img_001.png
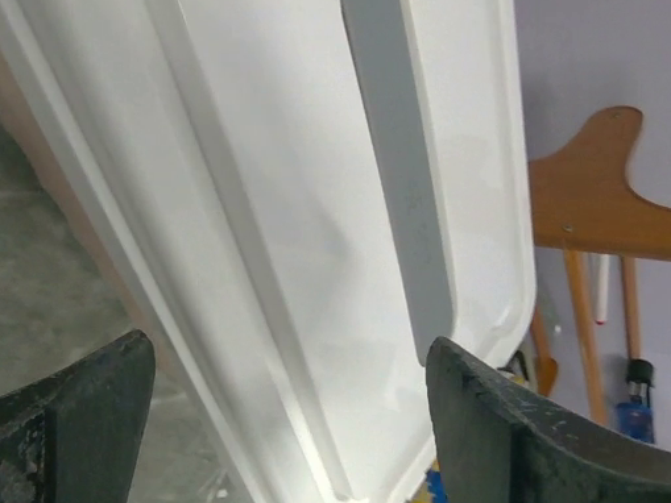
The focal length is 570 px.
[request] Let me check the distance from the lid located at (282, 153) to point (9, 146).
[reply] ~0.16 metres
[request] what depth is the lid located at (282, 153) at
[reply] 0.16 metres, roughly.
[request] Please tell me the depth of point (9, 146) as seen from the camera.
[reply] I'd say 0.25 metres.
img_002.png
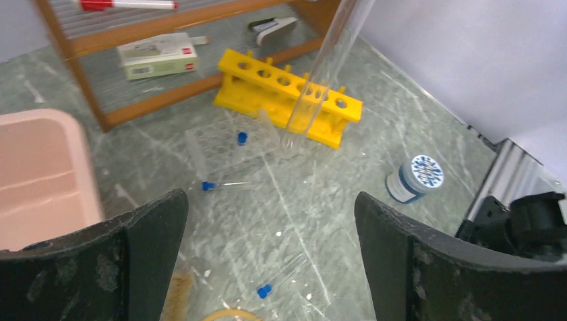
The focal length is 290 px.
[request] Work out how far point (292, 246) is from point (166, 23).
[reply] It's about 0.34 metres.
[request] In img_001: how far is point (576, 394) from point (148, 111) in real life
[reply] My estimate is 0.84 metres.
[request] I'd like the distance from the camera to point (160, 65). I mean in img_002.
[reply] The depth is 0.46 metres.
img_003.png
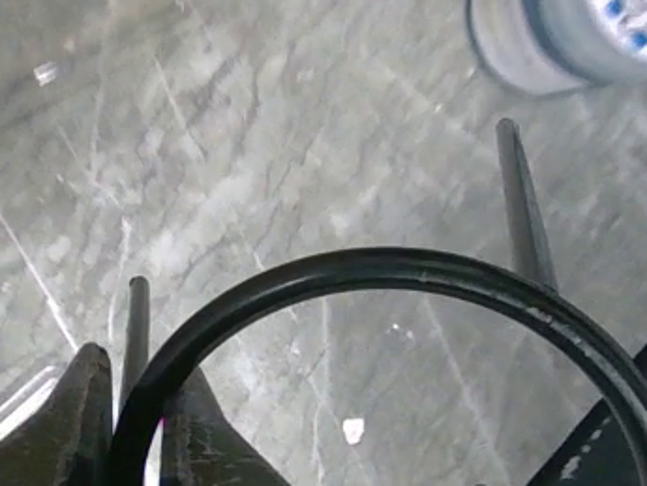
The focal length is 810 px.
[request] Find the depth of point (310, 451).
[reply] Approximately 0.32 metres.
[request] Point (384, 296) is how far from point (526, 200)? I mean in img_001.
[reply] Roughly 0.15 metres.
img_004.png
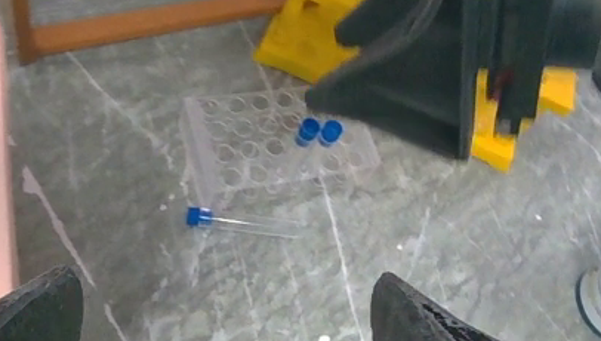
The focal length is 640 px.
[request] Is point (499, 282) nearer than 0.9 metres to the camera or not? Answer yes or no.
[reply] Yes
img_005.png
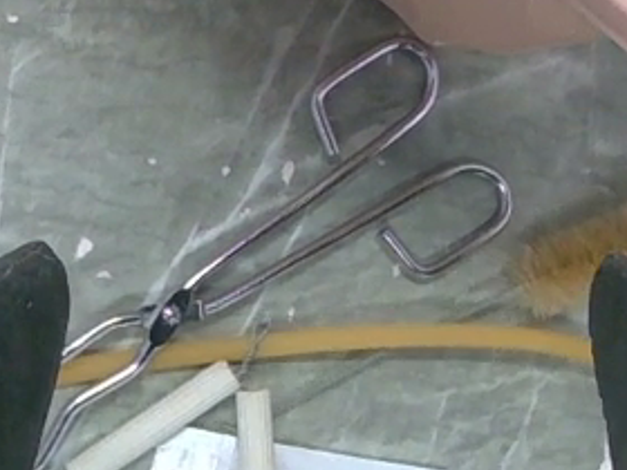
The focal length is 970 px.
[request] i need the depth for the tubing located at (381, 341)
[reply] Approximately 0.32 metres.
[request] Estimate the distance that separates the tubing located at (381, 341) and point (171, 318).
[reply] Estimated: 0.07 metres.
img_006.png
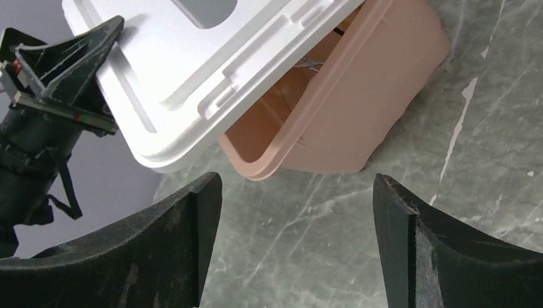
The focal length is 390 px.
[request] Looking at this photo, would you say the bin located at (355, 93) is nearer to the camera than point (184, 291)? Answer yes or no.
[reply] No
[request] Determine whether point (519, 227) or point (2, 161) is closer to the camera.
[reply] I'd say point (519, 227).
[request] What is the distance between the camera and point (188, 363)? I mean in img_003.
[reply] Approximately 0.12 metres.
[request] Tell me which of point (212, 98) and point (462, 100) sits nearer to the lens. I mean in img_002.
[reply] Point (212, 98), it seems.
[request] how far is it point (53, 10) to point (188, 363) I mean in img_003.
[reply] Somewhere around 0.21 metres.
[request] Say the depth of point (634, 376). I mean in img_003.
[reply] 0.12 metres from the camera.
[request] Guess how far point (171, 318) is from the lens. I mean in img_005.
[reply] The depth is 0.30 metres.
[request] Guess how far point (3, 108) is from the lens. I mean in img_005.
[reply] 0.29 metres, roughly.
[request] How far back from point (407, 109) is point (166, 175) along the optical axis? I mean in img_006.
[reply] About 0.35 metres further away.
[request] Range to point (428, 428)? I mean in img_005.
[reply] I'd say 0.33 metres.
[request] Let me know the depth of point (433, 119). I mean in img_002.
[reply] Maybe 0.63 metres.
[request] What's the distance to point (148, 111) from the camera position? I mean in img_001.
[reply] It's about 0.13 metres away.
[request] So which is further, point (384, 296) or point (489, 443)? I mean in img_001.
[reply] Farther: point (384, 296)
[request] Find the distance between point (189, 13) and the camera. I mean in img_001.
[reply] That's 0.13 metres.
